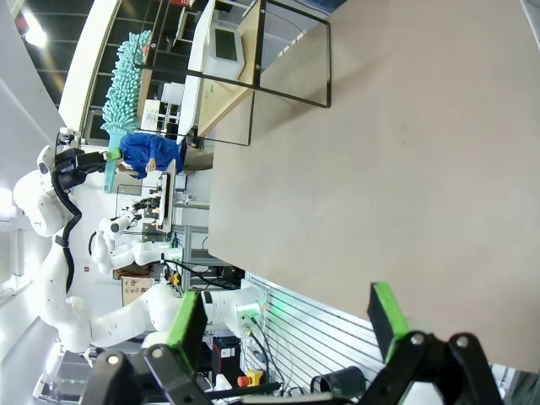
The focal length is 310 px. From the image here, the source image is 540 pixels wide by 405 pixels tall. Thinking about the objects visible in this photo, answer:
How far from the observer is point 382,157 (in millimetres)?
426

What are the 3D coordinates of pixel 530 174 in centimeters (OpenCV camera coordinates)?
(26.2, -3.4, 22.5)

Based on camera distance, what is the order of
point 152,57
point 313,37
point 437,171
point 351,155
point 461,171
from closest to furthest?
point 461,171 < point 437,171 < point 152,57 < point 351,155 < point 313,37

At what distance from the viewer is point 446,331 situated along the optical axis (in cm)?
30.1

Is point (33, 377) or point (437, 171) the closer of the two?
point (437, 171)

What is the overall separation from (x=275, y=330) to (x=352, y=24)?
2.977 feet

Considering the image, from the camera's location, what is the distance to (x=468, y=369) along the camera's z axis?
0.232 feet

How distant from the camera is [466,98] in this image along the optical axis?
0.296 m

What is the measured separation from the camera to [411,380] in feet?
0.237

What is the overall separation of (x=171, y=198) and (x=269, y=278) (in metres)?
1.851

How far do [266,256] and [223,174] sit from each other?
483 millimetres

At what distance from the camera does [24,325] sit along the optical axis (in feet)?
8.336

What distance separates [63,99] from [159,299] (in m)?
4.784

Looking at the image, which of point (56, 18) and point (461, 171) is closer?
point (461, 171)

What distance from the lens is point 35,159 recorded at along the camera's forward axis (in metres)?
2.866

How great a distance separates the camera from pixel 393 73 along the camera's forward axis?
404mm

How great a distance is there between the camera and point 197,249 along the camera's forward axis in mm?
2608

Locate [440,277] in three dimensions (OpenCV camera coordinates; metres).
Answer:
(0.205, 0.083, 0.322)

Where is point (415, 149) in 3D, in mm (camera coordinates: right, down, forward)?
(193, -78, 369)

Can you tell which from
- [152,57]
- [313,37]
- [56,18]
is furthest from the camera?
[56,18]

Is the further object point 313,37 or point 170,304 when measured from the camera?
point 170,304

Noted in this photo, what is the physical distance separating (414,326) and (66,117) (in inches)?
214.46

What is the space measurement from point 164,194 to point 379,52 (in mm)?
2214
